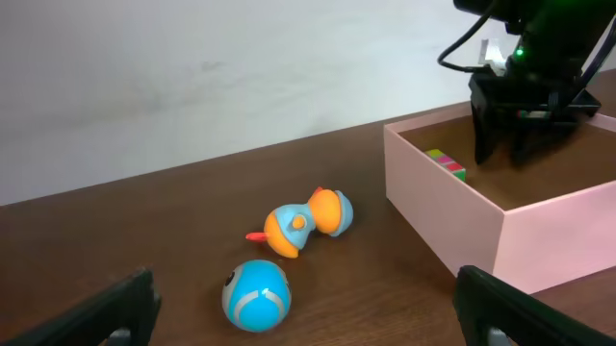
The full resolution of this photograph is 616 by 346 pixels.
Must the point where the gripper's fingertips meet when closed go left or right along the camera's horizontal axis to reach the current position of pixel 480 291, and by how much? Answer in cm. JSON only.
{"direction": "right", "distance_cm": 4.7}

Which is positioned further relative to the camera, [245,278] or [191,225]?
[191,225]

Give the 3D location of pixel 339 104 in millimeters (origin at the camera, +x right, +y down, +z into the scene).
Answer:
(61, -138, 619)

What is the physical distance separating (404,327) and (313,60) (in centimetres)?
46.4

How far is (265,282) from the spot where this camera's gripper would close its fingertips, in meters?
0.17

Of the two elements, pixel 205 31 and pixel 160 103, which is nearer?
pixel 205 31

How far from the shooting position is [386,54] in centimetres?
59.1

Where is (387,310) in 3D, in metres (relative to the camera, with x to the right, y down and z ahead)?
(0.070, 0.121, 0.275)

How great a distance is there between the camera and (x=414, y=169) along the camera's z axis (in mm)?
322

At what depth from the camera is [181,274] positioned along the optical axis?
1.169ft

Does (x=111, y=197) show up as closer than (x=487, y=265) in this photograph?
No

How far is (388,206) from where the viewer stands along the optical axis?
402mm

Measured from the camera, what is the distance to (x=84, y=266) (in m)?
0.39

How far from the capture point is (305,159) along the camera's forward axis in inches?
21.89

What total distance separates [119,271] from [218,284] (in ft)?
0.46

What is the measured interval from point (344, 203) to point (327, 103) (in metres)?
0.31

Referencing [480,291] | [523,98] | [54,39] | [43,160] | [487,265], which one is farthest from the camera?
[43,160]

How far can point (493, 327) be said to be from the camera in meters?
0.08

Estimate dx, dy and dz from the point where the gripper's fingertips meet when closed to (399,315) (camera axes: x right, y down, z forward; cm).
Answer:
(8.0, 8.9, 17.3)

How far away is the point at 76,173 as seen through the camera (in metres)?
0.58

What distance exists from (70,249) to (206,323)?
0.28 meters

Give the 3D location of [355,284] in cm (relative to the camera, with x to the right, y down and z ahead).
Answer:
(4.6, 10.9, 30.5)

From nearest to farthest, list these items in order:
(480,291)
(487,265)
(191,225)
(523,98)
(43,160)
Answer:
(480,291) → (487,265) → (523,98) → (191,225) → (43,160)

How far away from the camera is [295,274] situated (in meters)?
0.33

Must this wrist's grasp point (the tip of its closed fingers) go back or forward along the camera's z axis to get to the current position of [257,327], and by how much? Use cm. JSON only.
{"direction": "forward", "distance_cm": 15.6}

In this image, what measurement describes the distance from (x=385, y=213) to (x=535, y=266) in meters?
0.17

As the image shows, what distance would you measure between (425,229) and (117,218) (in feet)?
1.47
